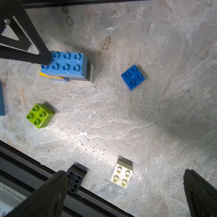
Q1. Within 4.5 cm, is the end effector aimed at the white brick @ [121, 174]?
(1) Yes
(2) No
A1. 2

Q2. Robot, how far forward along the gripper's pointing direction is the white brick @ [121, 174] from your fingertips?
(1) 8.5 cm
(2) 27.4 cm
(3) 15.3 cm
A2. 1

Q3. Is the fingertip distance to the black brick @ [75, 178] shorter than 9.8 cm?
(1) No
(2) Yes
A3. 1

